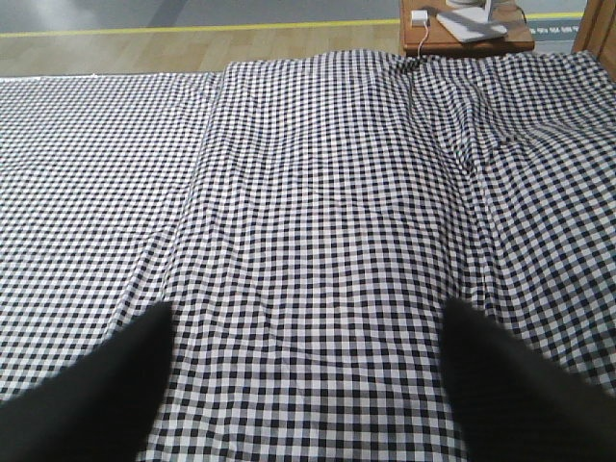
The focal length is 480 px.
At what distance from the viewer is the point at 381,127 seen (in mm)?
1040

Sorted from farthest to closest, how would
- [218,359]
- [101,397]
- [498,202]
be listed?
[498,202] → [218,359] → [101,397]

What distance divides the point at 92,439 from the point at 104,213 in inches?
41.06

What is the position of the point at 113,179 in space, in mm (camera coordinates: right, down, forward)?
(-457, -84, 1113)

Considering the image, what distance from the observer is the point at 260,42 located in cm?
265.8

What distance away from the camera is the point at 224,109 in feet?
3.93

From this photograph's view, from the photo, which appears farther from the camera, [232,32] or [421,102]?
[232,32]

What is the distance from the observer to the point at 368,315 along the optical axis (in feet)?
2.30

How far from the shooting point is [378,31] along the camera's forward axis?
2.66 meters

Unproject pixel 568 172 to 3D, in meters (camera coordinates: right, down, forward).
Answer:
(0.438, -0.072, 0.814)

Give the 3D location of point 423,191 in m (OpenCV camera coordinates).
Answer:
(0.215, -0.046, 0.893)

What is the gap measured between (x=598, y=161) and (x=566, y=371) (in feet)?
2.78

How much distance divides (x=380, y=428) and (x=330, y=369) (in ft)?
0.34

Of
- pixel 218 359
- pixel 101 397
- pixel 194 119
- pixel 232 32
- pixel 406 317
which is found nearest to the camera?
pixel 101 397

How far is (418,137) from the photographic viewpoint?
3.380 feet

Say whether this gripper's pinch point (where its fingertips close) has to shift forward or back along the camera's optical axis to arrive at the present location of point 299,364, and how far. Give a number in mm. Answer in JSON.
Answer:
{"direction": "forward", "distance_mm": 469}

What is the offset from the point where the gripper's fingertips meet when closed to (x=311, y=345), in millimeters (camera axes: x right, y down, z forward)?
(2, 134, 483)

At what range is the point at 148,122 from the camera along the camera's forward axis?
127.5 cm

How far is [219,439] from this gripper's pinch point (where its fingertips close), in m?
0.50

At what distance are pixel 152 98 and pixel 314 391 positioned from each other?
1.07 m

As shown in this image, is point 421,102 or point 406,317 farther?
point 421,102

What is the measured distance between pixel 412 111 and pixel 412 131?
0.11 metres

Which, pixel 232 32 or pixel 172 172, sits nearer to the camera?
pixel 172 172

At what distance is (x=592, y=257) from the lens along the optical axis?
703mm

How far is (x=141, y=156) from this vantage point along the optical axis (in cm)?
116.9

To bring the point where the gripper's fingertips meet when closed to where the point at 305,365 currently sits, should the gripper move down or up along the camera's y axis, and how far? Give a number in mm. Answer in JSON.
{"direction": "down", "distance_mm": 154}

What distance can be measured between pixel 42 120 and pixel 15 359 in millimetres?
819
